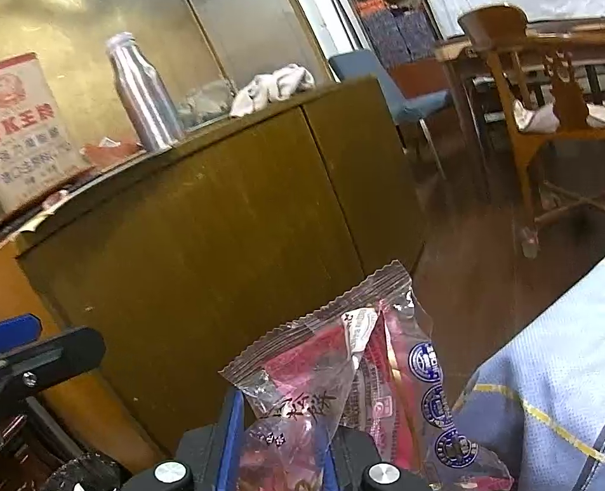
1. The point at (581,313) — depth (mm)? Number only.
228
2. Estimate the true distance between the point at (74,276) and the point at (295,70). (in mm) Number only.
656
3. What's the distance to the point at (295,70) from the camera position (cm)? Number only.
80.5
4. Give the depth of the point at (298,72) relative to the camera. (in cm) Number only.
80.6
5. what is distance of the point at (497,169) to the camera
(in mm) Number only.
2019
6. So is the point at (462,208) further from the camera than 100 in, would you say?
No
